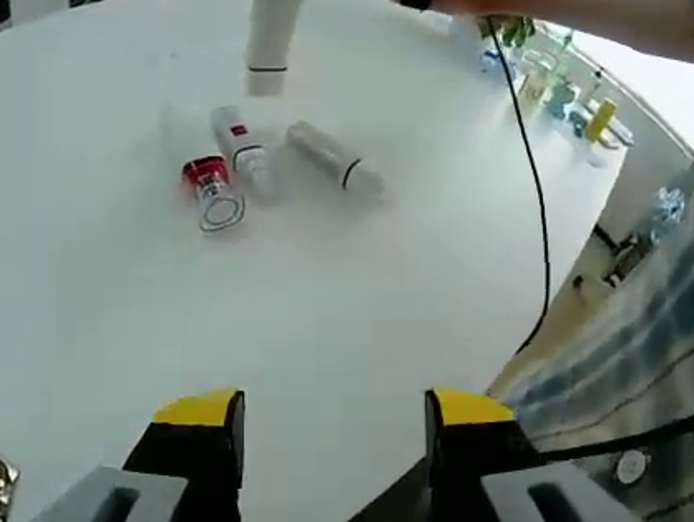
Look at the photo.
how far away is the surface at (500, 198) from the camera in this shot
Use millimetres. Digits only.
411
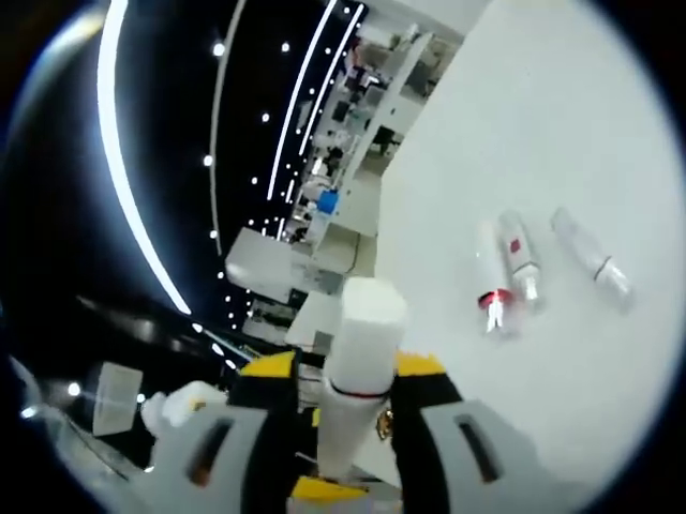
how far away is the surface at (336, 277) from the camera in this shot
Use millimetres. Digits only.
4297
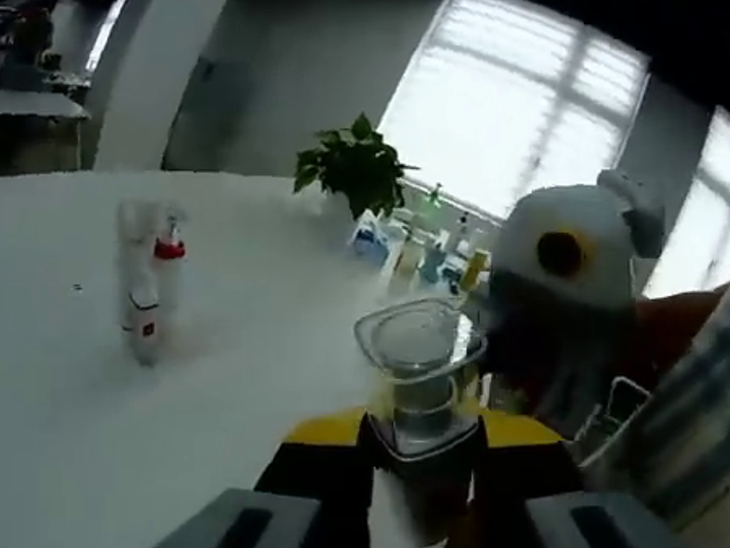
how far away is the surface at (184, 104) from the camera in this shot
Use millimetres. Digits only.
2968
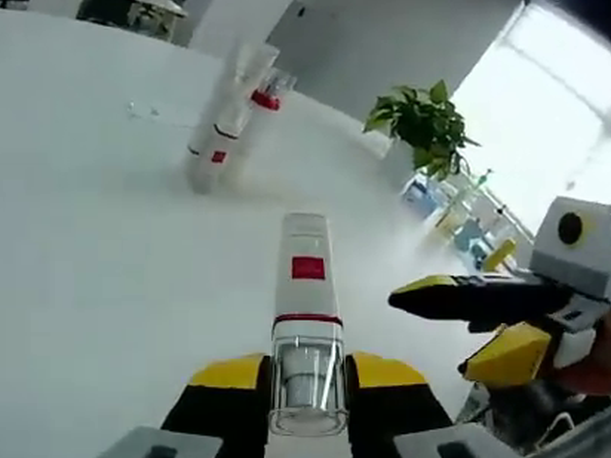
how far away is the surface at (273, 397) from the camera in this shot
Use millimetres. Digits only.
96
